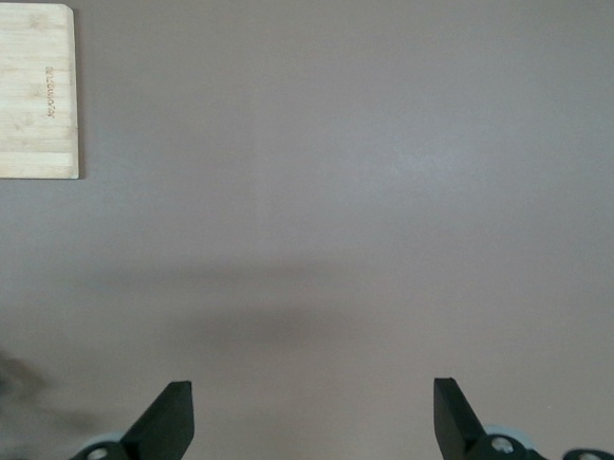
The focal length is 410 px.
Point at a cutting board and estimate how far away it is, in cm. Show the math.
Pixel: (38, 97)
Endpoints: (39, 4), (39, 178)
Apparent size = 178 - 4 = 174 px
Physical size: about 23.9 cm
Depth = focal length * physical size / apparent size = 410 * 23.9 / 174 = 56.3 cm
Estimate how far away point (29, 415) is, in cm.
63.3
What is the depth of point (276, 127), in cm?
59.0
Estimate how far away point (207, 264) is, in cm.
60.9
